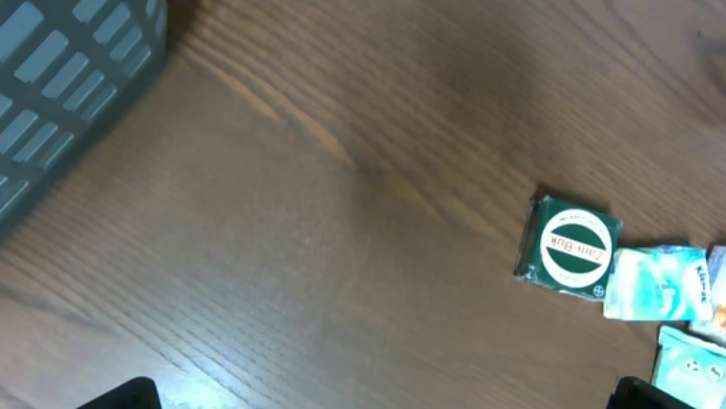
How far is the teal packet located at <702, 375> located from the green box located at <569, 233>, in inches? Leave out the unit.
6
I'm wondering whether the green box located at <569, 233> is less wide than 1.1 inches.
No
